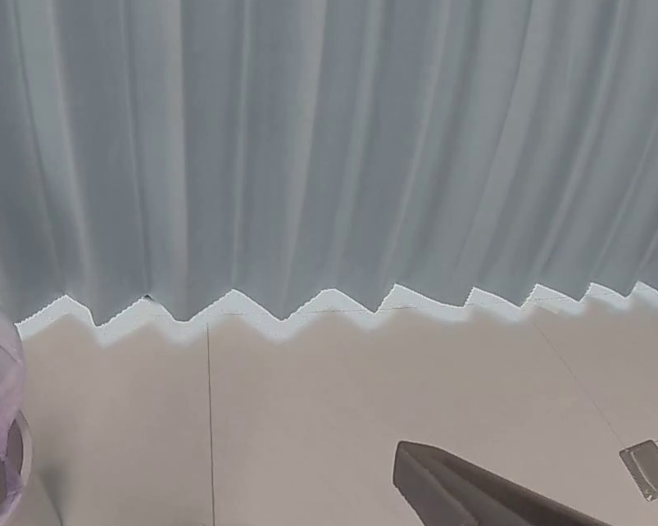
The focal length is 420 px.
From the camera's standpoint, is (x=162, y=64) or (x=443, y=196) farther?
(x=443, y=196)

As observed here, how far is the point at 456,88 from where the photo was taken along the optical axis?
72.7 centimetres

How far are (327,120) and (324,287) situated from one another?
377mm

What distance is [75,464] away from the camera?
54.5 cm

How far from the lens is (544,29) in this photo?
68.3 centimetres

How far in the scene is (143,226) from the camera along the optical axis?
2.493ft

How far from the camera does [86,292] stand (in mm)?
726

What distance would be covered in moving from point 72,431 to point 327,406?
44.4cm

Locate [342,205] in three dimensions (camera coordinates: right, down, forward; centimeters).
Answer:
(2.7, -10.9, 82.0)

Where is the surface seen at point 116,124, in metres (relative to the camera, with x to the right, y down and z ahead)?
(-0.349, -0.238, 0.633)

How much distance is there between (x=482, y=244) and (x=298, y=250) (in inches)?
15.71

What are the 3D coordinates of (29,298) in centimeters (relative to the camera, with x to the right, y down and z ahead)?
(-60.7, 7.9, 72.5)

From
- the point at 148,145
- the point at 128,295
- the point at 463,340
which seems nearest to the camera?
the point at 148,145

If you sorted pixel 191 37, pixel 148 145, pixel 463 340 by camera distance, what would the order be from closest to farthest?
pixel 191 37 < pixel 148 145 < pixel 463 340

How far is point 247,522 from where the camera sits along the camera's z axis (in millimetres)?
548

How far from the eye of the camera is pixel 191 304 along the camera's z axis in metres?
0.81

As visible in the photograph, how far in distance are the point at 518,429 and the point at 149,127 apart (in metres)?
0.84

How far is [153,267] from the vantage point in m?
0.79

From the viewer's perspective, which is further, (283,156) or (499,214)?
(499,214)

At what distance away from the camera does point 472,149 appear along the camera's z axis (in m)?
0.80

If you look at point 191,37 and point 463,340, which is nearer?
point 191,37

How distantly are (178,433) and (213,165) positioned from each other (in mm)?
463

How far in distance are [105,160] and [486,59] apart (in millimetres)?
681
